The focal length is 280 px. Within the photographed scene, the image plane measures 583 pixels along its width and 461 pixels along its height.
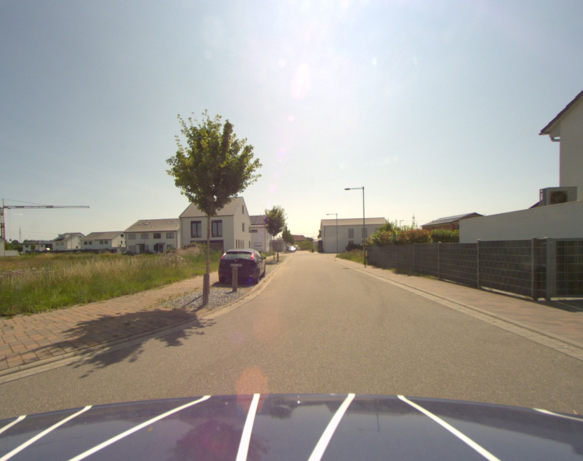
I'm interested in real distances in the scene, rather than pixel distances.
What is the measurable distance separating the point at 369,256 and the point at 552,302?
16458mm

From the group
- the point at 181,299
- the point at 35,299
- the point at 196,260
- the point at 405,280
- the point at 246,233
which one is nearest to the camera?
the point at 35,299

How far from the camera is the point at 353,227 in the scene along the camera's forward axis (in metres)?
64.8

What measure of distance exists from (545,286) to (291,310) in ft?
19.5

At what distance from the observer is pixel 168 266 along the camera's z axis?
15.7 meters

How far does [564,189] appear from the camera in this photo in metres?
12.3

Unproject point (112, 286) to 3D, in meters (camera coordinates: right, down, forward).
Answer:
(-6.49, 2.01, 9.27)

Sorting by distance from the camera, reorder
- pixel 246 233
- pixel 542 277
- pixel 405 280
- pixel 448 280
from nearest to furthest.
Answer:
pixel 542 277 → pixel 448 280 → pixel 405 280 → pixel 246 233

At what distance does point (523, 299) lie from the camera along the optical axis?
25.2 feet

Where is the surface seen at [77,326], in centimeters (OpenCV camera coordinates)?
(-474, 209, 552)

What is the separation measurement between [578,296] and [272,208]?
23468mm

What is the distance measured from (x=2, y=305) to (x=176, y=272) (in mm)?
7714

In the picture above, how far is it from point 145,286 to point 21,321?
422 centimetres

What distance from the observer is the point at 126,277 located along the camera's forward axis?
10342 millimetres

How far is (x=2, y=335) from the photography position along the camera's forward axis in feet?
15.7

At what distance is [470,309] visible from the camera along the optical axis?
7110mm

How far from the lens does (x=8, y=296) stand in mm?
6448

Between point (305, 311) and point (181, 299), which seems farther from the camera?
point (181, 299)

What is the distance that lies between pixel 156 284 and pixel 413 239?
12.3m

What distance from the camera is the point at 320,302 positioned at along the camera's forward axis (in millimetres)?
8378

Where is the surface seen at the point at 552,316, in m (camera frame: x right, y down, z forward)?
(5.35, 1.81, 6.44)

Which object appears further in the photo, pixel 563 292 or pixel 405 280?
pixel 405 280

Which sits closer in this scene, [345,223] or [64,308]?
[64,308]
